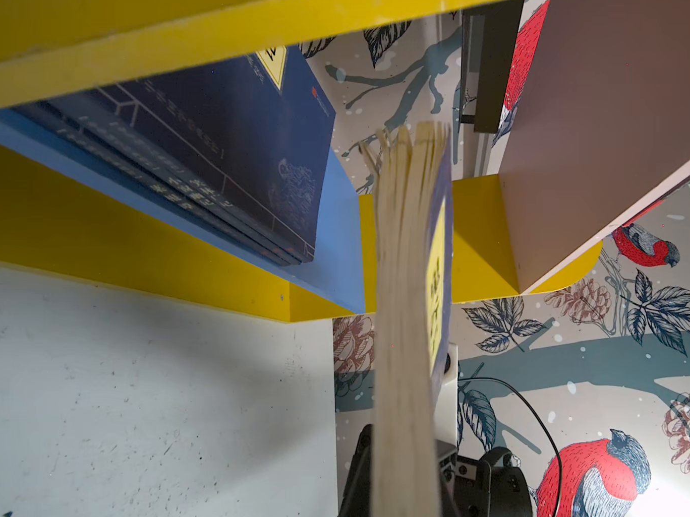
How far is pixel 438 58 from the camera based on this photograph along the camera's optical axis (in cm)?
57.7

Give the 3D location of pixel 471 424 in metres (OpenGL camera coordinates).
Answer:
(0.293, -0.356, -0.740)

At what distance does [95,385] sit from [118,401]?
2.5 cm

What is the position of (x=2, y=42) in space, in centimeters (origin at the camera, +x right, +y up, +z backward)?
(-8.4, 5.0, -10.0)

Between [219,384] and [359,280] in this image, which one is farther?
[359,280]

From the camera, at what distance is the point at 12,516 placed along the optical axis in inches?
9.21

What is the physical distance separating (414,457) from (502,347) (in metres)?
0.798

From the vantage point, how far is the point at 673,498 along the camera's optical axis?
0.579 metres

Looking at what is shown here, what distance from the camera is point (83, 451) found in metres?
0.275

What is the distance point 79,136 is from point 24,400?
0.657ft

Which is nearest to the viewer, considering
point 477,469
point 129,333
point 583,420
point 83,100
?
point 83,100

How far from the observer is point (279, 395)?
552 mm

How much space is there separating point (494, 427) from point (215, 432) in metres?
0.601

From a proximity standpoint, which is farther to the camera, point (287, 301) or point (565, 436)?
point (565, 436)

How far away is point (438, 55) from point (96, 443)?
2.099ft

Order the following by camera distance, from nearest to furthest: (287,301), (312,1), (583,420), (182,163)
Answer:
(312,1), (182,163), (287,301), (583,420)

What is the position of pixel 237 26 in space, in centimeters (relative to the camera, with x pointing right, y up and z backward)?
(-2.4, 5.1, -8.7)

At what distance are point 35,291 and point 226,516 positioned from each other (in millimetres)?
298

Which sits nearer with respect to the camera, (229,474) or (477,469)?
(477,469)

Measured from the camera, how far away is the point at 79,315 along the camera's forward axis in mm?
288

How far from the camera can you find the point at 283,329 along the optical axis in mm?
598

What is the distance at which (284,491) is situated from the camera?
0.526 m

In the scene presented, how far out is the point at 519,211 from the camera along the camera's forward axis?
1.483 feet
